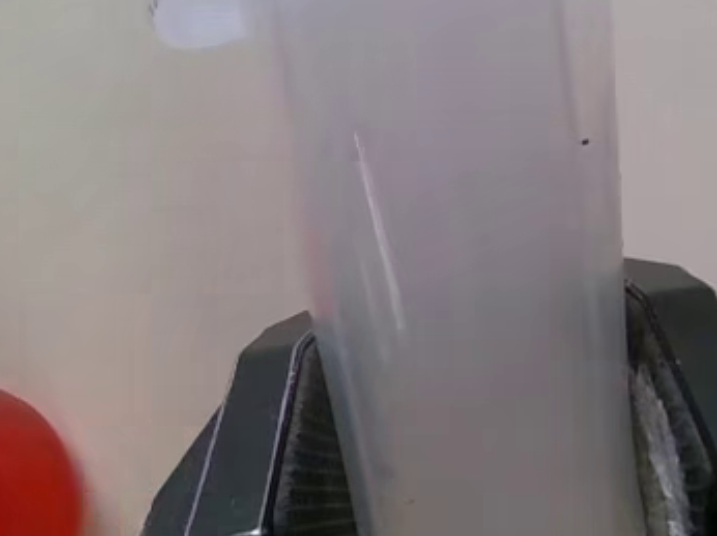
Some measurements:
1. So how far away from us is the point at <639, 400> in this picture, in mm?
74 millimetres from the camera.
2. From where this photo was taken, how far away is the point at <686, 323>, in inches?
Roughly 2.7 inches.
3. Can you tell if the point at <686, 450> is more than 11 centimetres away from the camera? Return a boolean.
False
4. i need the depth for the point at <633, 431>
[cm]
Its depth is about 7.6 centimetres.
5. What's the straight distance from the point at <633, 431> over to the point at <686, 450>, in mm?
~13 millimetres
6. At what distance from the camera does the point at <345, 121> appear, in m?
Maybe 0.071 metres.
